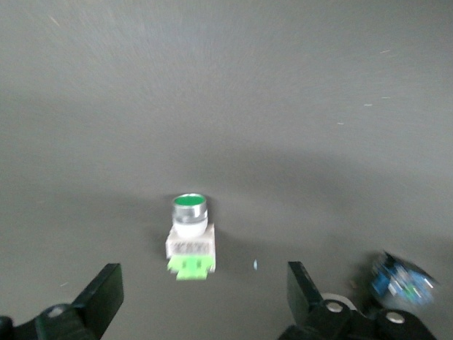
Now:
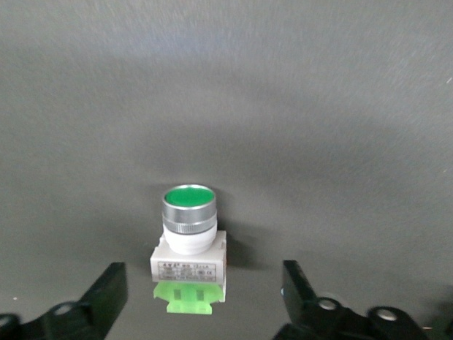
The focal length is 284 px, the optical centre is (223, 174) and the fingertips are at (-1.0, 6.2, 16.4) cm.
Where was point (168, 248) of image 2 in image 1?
[177, 235]
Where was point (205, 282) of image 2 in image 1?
[202, 255]
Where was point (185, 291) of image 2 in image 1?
[189, 262]
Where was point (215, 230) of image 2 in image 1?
[206, 222]
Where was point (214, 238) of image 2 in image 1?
[206, 227]
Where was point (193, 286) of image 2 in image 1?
[194, 258]
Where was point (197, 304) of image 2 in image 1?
[197, 271]
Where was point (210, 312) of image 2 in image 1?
[205, 277]
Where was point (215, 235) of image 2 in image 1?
[206, 226]
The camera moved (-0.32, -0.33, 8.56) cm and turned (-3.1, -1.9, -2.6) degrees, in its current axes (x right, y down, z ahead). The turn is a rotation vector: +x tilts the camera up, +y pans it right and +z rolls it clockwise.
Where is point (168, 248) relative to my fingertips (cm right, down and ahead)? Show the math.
Match in image 1: (177, 235)
Lens distortion: small
Without the rotation = (177, 235) rotated by (3.1, 1.9, 2.6) degrees = (185, 217)
Parallax in y = 217 - 248 = -31 px
Pixels from centre = 217 - 174 = 43 px
Depth = (focal length * move down - pixels from centre * move ahead) / parallax = (284 * (-0.33) - 43 * 8.56) / (-31) = (-93.72 - 368.08) / (-31) = -461.8 / (-31) = 14.9 cm
Right of the camera = (x - centre x) * depth / focal length = (168 - 223) * 14.9 / 284 = -2.9 cm
Down from the camera = (y - centre y) * depth / focal length = (248 - 174) * 14.9 / 284 = 3.9 cm
From the fingertips = (right, down, depth) - fingertips = (-2.9, 3.9, 14.9) - (-1.0, 6.2, 16.4) = (-1.9, -2.3, -1.5) cm
Would the fingertips close on that exact spot? no
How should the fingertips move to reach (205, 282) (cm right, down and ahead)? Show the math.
Match in image 1: (202, 255)
Lens distortion: small
Without the rotation = (202, 255) rotated by (3.1, 1.9, 2.6) degrees = (208, 238)
Parallax in y = 238 - 282 = -44 px
Pixels from centre = 238 - 174 = 64 px
Depth = (focal length * move down - pixels from centre * move ahead) / parallax = (284 * (-0.33) - 64 * 8.56) / (-44) = (-93.72 - 547.84) / (-44) = -641.56 / (-44) = 14.6 cm
Right of the camera = (x - centre x) * depth / focal length = (205 - 223) * 14.6 / 284 = -0.9 cm
Down from the camera = (y - centre y) * depth / focal length = (282 - 174) * 14.6 / 284 = 5.6 cm
From the fingertips = (right, down, depth) - fingertips = (-0.9, 5.6, 14.6) - (-1.0, 6.2, 16.4) = (0.1, -0.6, -1.8) cm
Would the fingertips close on that exact spot? yes
